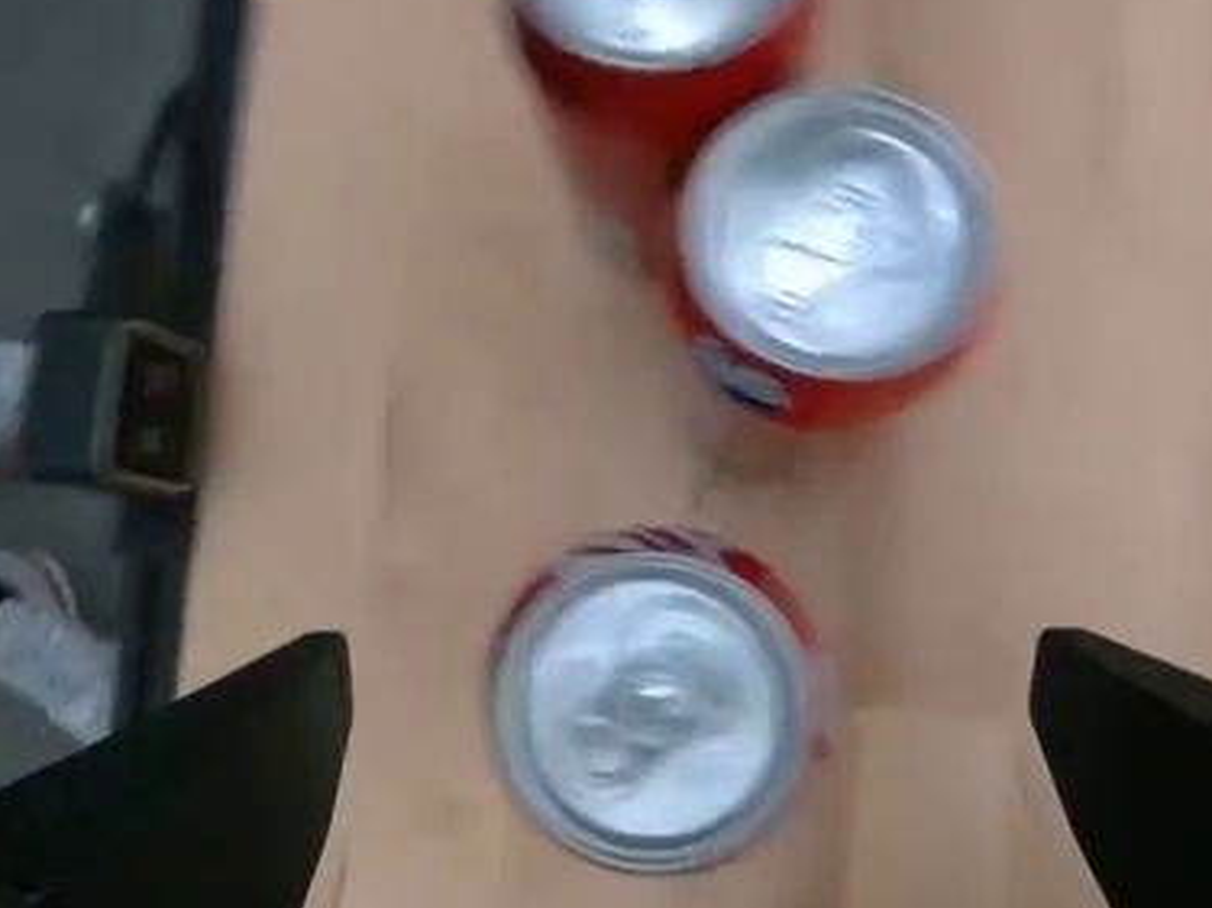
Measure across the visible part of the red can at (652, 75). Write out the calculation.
Real size ≈ 5.2 cm
Edge pixels: (534, 75), (796, 75)
Size in pixels = 796 − 534 = 262 px
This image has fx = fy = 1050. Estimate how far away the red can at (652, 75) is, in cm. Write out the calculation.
Distance = focal length × real size / size in pixels = 1050 × 5.2 / 262 = 20.8 cm
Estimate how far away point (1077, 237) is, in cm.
30.4
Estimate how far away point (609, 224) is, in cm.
27.7
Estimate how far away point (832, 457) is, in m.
0.30
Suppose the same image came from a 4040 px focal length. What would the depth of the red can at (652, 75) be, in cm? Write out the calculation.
Distance = focal length × real size / size in pixels = 4040 × 5.2 / 262 = 80.2 cm
